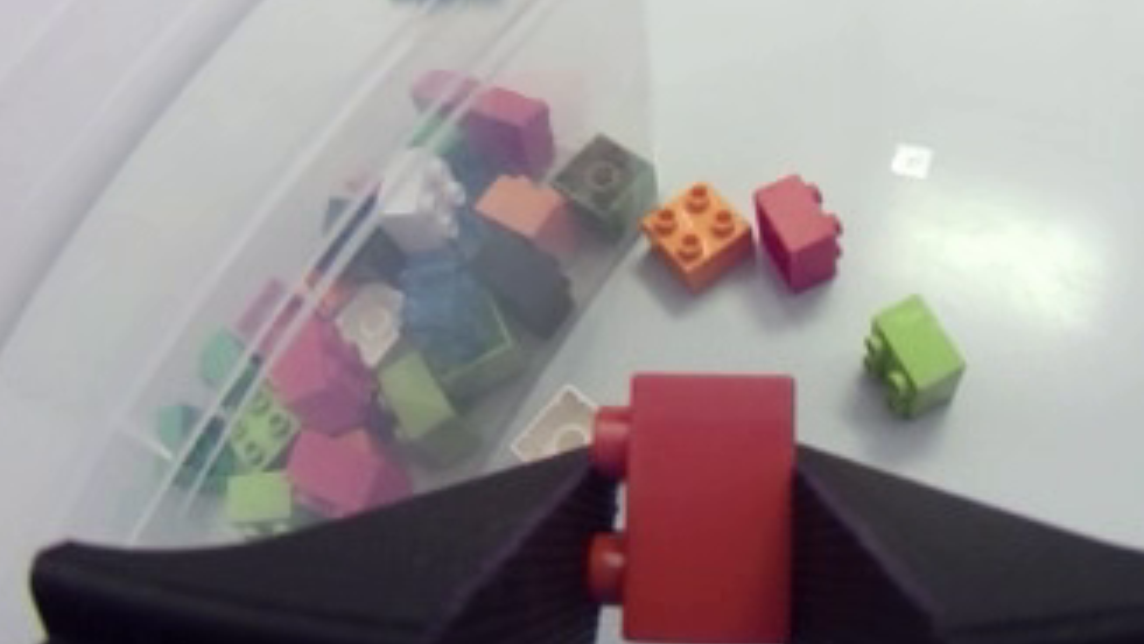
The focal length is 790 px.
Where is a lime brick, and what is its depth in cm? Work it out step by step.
Position in the image: (914, 351)
Edges: (875, 379), (948, 336)
Span in the image = sqrt((948 - 875)^2 + (379 - 336)^2) = 85 px
True span ≈ 2.9 cm
Distance = focal length * true span / span in the image = 790 * 2.9 / 85 = 27.0 cm
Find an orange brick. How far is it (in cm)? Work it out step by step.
Position in the image: (694, 232)
Edges: (663, 262), (736, 207)
Span in the image = sqrt((736 - 663)^2 + (262 - 207)^2) = 91 px
True span ≈ 3.5 cm
Distance = focal length * true span / span in the image = 790 * 3.5 / 91 = 30.4 cm
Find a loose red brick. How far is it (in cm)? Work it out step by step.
Position in the image: (795, 232)
Edges: (772, 184), (827, 282)
Span in the image = sqrt((827 - 772)^2 + (282 - 184)^2) = 112 px
True span ≈ 4.3 cm
Distance = focal length * true span / span in the image = 790 * 4.3 / 112 = 30.3 cm
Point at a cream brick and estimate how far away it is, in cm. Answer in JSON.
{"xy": [554, 421], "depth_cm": 27.1}
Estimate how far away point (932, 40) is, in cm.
36.8
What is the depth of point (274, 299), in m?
0.14
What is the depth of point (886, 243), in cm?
31.2
